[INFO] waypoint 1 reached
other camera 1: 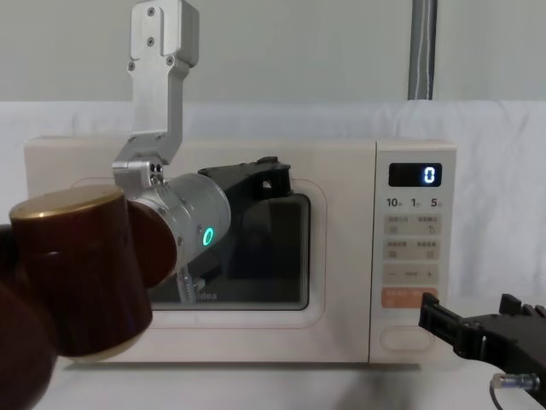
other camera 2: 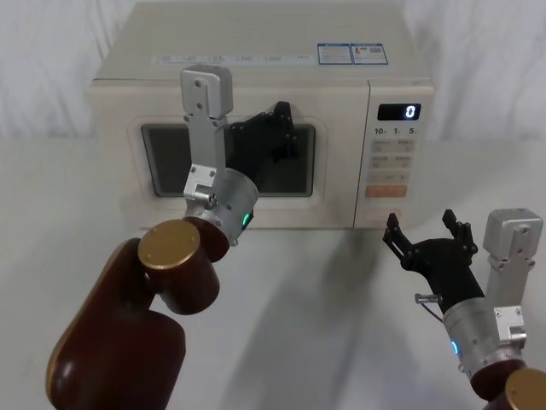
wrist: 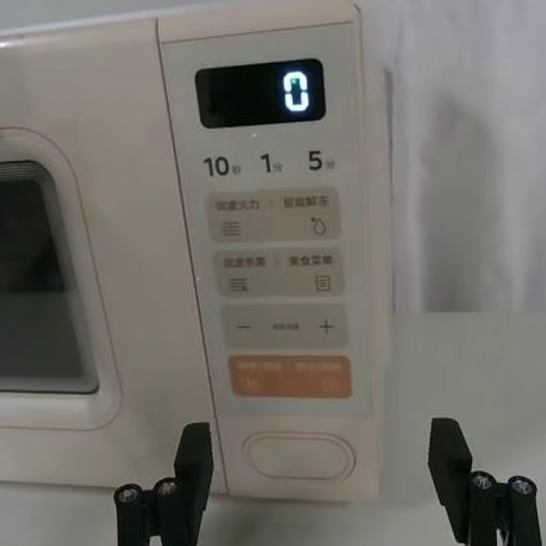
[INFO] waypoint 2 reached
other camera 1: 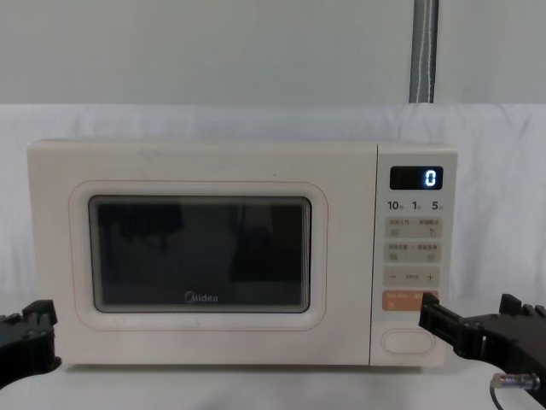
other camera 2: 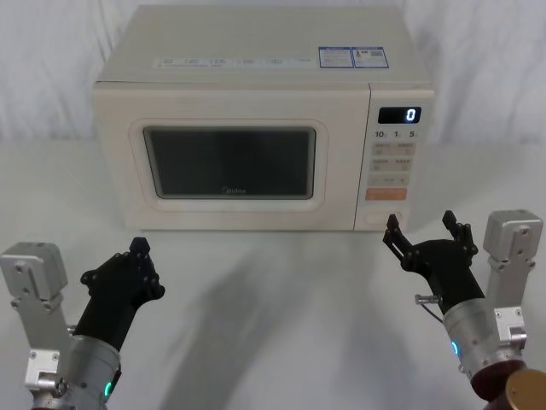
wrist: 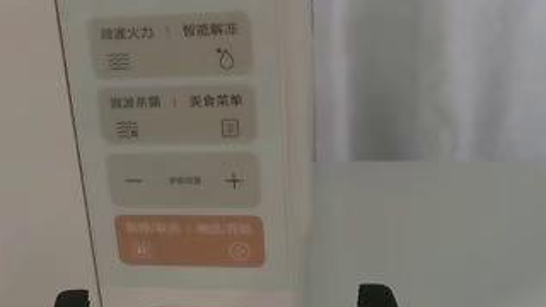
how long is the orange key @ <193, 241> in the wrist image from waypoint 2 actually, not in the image 0.057 metres.
